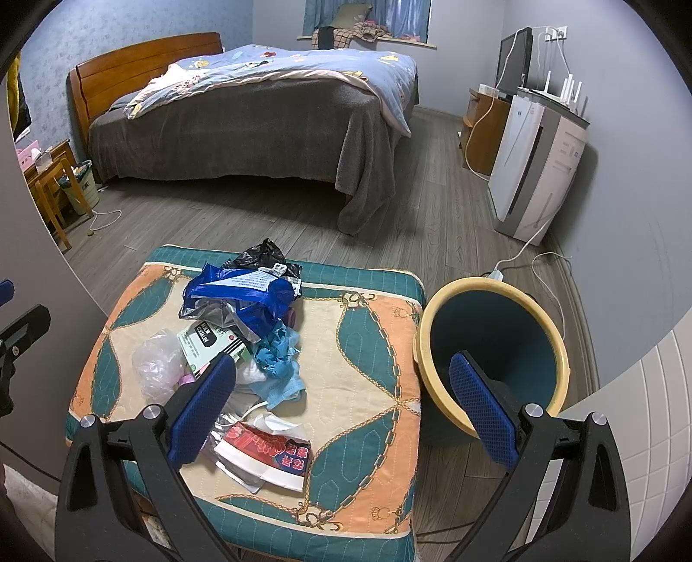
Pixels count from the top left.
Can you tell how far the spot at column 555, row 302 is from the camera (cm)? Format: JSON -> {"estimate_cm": 70.7}
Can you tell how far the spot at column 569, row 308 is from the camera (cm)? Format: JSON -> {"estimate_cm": 65.7}
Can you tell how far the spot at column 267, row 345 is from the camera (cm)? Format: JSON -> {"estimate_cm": 28.1}
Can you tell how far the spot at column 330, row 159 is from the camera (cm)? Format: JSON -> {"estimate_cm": 74.4}
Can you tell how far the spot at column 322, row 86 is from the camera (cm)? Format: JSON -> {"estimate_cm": 62.2}
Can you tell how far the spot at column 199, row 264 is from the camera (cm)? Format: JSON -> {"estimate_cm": 41.9}
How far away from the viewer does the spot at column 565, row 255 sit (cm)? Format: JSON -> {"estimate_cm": 75.2}
